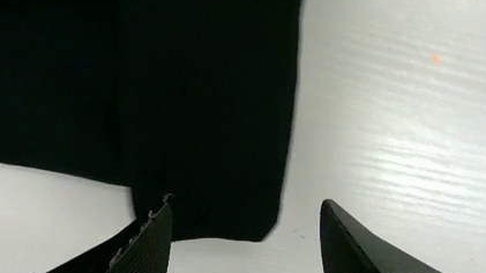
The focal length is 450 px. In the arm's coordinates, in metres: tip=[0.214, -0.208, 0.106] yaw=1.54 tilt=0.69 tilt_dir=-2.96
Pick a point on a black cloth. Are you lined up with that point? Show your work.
Black cloth: at (95, 27)
Going straight down, the gripper lands at: (271, 156)
Gap right in the picture ≈ -0.091 m
Gap up in the picture ≈ 0.064 m
Picture right, in the arm's axes = (cos(yaw), sin(yaw)) = (cos(1.54), sin(1.54)) = (0.031, 1.000)
Picture up, in the arm's axes = (-sin(yaw), cos(yaw)) = (-1.000, 0.031)
Move = gap right × picture right + gap up × picture up = -0.091 × (0.031, 1.000) + 0.064 × (-1.000, 0.031) = (-0.067, -0.089) m
Target = tip + move = (0.214, -0.208) + (-0.067, -0.089) = (0.147, -0.297) m
Distance to move = √((-0.067)² + (-0.089)²) = 0.111 m
Lined up (within 0.02 m)? 0.111 ≥ 0.02, so no
